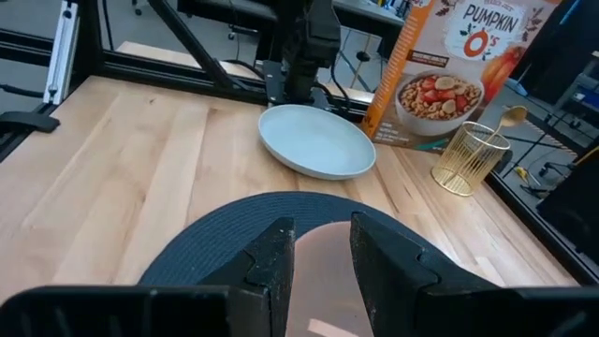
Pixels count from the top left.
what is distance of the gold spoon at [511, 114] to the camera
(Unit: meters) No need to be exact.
About 0.50 m from the camera.
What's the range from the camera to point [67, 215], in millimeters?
Roughly 292 mm from the viewpoint.
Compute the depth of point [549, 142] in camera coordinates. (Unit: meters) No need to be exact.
About 3.54 m from the camera.
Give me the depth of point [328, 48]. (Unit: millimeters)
520 mm, roughly.
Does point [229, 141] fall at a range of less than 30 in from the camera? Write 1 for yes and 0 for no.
1
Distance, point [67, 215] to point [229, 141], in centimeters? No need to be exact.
That's roughly 23 cm.
